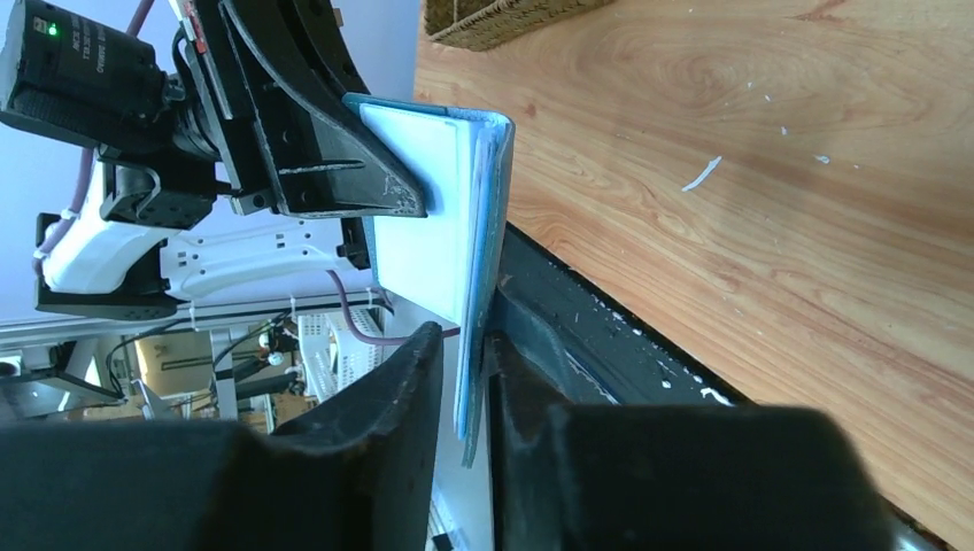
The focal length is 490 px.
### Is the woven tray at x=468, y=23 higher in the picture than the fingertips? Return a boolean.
True

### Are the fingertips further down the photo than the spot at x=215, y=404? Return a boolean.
False

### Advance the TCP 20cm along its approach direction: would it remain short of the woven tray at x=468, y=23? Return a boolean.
True

